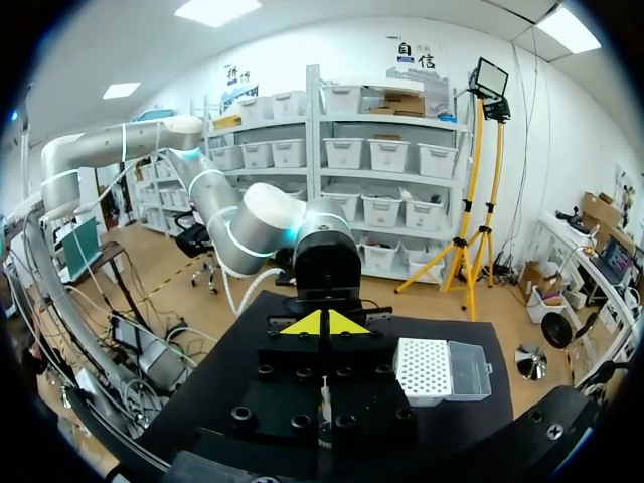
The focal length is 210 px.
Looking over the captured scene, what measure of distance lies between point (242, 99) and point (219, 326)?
74.48 inches

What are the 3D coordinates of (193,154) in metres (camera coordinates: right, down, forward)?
(-0.351, -0.213, 0.455)

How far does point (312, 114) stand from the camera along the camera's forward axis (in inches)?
55.12

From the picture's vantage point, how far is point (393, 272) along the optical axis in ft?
5.732

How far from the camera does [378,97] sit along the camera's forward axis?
153.5 cm

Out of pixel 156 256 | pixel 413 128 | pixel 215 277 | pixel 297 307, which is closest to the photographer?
pixel 297 307

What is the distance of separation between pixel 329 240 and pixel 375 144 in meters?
1.367

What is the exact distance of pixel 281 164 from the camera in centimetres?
166.6

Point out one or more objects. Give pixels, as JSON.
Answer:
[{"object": "pipette", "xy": [324, 405]}]

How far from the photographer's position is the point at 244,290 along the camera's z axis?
1728 millimetres

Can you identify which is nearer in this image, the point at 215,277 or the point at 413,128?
the point at 413,128

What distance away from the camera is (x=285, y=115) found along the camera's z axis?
4.945 feet

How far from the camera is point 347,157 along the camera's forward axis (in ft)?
4.855

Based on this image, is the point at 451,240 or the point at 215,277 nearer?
the point at 451,240

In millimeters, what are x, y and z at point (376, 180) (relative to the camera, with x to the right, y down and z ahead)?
(447, -480, 1803)

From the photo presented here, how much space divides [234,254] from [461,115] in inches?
81.17

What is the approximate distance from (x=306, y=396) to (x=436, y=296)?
1.869m

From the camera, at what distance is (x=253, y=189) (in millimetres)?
329
